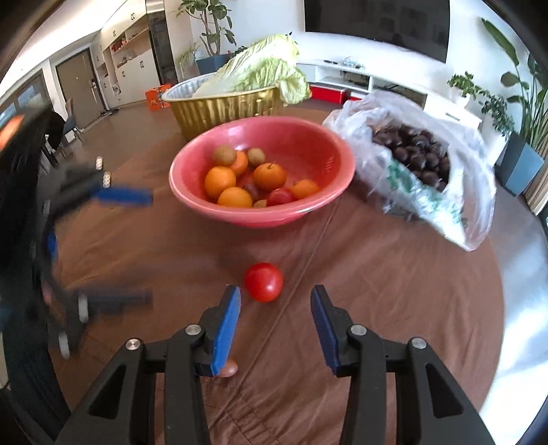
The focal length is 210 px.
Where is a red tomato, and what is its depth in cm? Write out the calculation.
Pixel: (263, 280)
Endpoints: (253, 265), (275, 298)
Size in pixels = sqrt((275 - 253)^2 + (298 - 265)^2) = 40 px
True size ≈ 3.0 cm
Distance = focal length * true size / size in pixels = 210 * 3.0 / 40 = 15.8 cm
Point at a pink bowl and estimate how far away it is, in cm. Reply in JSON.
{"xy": [309, 152], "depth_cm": 25.1}
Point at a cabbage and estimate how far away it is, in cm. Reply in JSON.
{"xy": [267, 64], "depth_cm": 22.6}
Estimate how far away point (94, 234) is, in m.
0.222
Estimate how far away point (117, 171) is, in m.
0.320
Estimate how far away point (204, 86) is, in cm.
28.1
